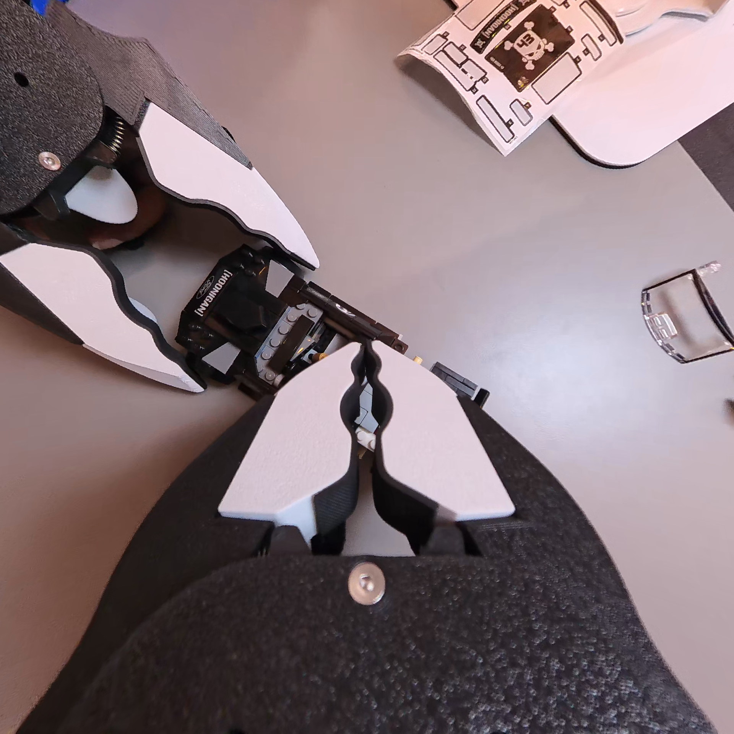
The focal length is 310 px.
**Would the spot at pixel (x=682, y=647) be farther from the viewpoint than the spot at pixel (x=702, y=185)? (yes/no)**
no

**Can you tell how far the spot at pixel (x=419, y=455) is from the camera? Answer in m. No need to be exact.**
0.08

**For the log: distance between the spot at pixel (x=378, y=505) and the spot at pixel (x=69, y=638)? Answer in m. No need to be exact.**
0.22

